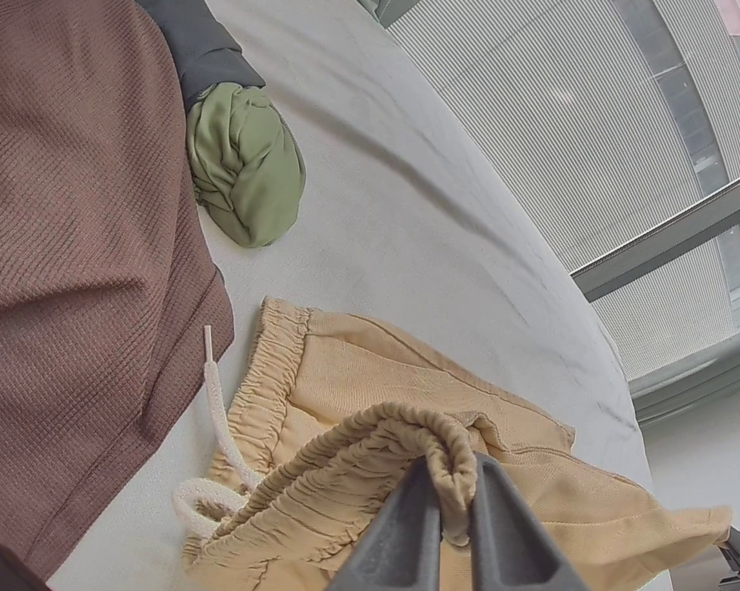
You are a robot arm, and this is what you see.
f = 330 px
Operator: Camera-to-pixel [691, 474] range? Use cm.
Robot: roughly 114.3 cm
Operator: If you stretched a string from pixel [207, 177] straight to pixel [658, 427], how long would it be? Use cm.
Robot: roughly 231.3 cm
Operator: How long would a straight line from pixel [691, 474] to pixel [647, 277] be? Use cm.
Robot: roughly 121.2 cm
